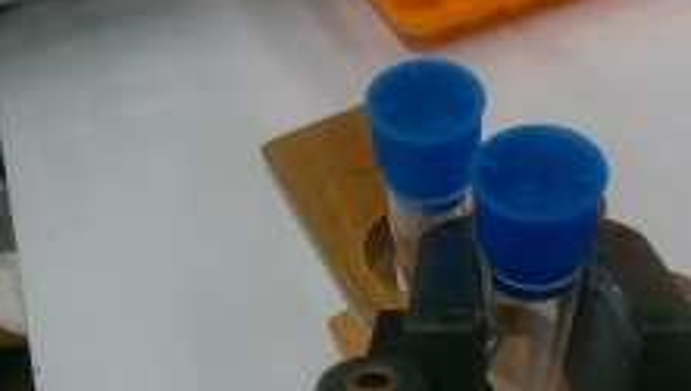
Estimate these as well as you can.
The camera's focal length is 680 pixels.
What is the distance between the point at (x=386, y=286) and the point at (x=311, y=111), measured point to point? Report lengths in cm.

around 19.5cm

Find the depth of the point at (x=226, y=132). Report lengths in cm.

around 30.3cm

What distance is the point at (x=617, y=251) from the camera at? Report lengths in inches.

around 3.4in

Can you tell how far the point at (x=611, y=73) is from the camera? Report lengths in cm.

around 28.5cm

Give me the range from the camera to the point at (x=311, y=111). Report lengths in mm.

around 304mm

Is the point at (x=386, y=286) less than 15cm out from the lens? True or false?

true

